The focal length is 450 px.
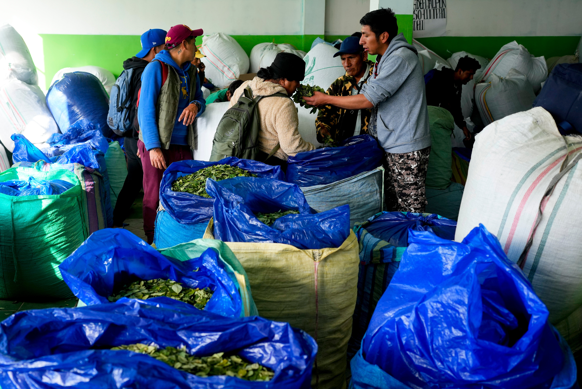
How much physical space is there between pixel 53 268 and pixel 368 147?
177cm

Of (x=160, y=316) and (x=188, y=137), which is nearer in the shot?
(x=160, y=316)

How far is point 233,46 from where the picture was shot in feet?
17.4

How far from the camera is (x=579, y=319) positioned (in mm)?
1376

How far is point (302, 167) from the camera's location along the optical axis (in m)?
2.38

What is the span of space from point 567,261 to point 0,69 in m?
4.73

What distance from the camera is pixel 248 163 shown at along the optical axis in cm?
223

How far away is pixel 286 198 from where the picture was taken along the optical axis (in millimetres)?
1749

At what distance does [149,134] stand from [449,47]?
185 inches

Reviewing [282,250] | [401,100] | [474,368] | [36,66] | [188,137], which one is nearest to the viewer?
[474,368]

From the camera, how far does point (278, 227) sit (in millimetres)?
1478

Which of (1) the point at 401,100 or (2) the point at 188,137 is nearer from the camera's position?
(1) the point at 401,100

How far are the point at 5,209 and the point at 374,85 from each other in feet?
6.27

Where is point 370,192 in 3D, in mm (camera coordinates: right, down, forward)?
(428, -12, 2410)

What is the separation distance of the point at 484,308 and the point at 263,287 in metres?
0.63

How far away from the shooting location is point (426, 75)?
410 centimetres

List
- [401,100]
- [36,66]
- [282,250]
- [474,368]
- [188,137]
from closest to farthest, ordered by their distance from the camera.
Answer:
[474,368] < [282,250] < [401,100] < [188,137] < [36,66]

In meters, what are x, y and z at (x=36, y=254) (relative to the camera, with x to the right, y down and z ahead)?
(-1.29, 0.31, 2.27)

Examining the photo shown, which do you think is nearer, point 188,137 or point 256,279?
point 256,279

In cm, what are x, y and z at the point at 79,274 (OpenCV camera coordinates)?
(-56, 21, 118)

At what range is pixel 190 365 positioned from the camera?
863mm

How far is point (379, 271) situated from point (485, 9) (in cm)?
544

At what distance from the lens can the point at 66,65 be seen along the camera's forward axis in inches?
210
